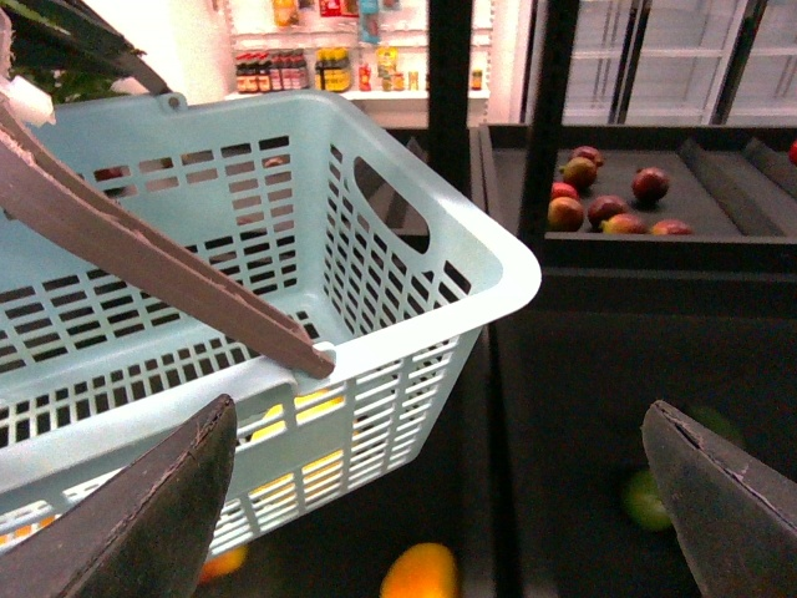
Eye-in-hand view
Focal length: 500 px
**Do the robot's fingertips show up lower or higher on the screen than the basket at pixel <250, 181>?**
In the frame, the robot's fingertips appear lower than the basket at pixel <250, 181>.

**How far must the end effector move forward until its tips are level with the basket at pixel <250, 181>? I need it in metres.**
Looks like 0.344 m.

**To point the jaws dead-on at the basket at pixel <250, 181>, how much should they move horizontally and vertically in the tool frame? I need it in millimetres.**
Move the gripper 136 mm to the left and 51 mm down.

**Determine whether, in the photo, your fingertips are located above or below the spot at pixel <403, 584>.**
The fingertips appear above the spot at pixel <403, 584> in the photo.

